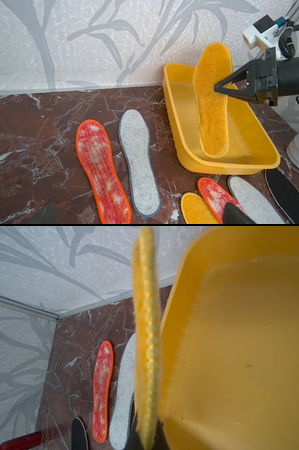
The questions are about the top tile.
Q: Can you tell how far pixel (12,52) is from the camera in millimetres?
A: 382 millimetres
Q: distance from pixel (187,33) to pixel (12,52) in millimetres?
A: 485 millimetres
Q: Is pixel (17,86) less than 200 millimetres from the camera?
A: no
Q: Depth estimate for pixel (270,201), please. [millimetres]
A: 395 millimetres
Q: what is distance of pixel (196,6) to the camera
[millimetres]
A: 492 millimetres
